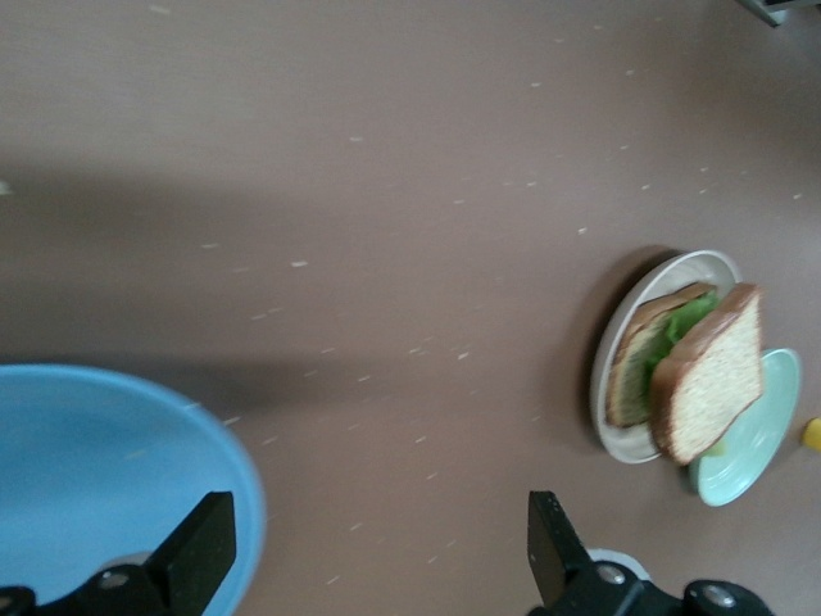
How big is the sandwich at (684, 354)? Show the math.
True size ≈ 14.8 cm
Endpoints: (684, 288), (684, 465)
Size in pixels = 465 - 288 = 177 px
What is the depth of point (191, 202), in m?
0.22
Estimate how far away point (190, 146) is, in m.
0.22
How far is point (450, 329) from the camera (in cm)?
32.6
